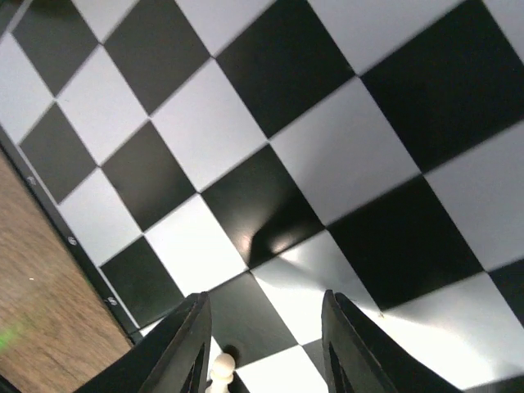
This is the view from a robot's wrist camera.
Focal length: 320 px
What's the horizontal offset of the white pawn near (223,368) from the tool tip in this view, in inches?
Left 0.6 inches
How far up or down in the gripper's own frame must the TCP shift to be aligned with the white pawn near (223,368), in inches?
Down 1.5 inches
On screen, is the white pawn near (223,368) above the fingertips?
No
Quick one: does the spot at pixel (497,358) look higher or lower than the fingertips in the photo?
Lower
